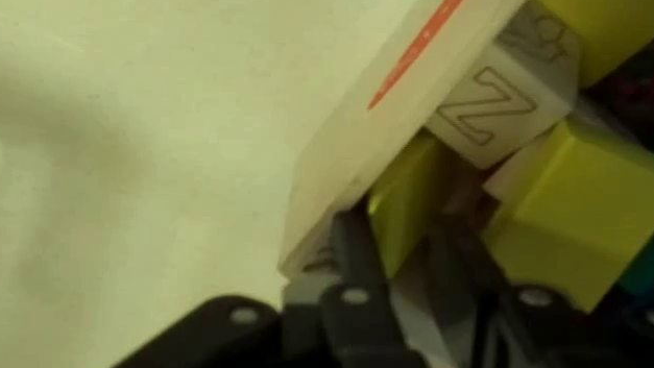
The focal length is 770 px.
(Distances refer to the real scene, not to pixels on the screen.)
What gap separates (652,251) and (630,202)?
31 millimetres

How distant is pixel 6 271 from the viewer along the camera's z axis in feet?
0.820

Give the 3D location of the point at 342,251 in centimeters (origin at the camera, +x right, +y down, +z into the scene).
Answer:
(0.3, 1.3, 14.8)

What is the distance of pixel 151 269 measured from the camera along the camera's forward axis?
24.8cm

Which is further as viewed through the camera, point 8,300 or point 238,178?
point 8,300

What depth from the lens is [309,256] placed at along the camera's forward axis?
0.173 m

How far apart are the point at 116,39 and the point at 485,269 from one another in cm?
12.8

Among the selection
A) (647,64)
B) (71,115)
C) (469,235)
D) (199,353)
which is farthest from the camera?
(71,115)

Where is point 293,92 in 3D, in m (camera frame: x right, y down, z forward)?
(-0.010, -0.026, 0.221)

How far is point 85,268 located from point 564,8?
6.50 inches

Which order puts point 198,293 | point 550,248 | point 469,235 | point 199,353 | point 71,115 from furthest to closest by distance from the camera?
point 198,293 > point 71,115 > point 550,248 > point 469,235 > point 199,353

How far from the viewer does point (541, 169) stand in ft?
0.570

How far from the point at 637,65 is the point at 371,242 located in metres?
0.097

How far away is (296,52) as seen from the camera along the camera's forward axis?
216 mm

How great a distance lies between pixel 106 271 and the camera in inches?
9.80

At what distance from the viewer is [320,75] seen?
0.218m

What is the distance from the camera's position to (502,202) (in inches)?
7.35

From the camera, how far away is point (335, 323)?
119mm

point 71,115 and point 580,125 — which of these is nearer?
point 580,125

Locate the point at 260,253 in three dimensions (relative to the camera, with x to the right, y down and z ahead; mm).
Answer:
(-22, 22, 245)

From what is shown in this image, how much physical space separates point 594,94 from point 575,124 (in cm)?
4.1

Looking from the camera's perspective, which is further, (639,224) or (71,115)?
(71,115)

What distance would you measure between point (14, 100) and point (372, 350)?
6.38 inches
